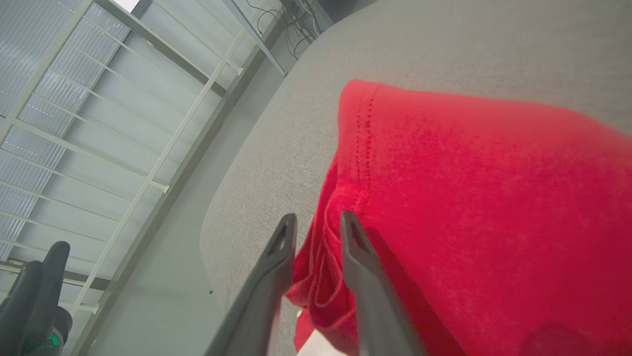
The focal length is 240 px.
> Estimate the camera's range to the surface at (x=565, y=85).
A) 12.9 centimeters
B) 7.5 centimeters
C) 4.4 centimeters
A) 12.9 centimeters
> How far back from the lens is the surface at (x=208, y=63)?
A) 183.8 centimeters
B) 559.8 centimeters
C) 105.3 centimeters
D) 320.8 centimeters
A) 183.8 centimeters
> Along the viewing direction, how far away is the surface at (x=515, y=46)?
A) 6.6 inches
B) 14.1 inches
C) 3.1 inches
A) 6.6 inches
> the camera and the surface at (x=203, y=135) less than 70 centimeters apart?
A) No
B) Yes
A) No
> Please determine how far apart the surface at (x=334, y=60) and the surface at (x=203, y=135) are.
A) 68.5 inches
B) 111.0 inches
A) 68.5 inches
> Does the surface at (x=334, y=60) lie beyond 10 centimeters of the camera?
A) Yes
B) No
A) Yes
